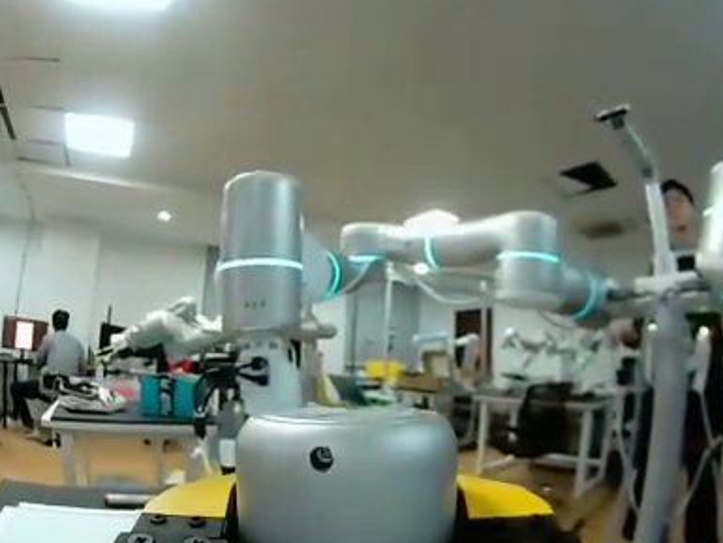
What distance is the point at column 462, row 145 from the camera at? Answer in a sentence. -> Seen from the camera, the point at column 462, row 145 lies at a depth of 2.86 m.
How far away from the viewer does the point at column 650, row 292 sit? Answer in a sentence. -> The picture puts the point at column 650, row 292 at a depth of 0.78 m.
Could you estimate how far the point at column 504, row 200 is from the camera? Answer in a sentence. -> By my estimate, the point at column 504, row 200 is 3.71 m from the camera.
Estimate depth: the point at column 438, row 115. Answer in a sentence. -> The estimated depth of the point at column 438, row 115 from the camera is 2.52 m.
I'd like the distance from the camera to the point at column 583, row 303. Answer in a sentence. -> The point at column 583, row 303 appears at a camera distance of 0.79 m.
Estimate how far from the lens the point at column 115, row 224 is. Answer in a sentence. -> From the lens, the point at column 115, row 224 is about 4.10 m away.
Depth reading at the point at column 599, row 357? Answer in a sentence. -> From the viewpoint of this photo, the point at column 599, row 357 is 2.98 m away.
